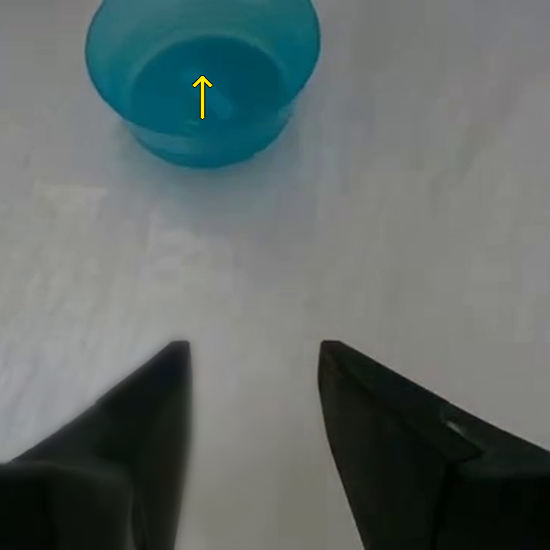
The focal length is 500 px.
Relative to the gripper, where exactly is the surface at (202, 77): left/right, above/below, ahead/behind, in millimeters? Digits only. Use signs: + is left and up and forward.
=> +15, +69, +228
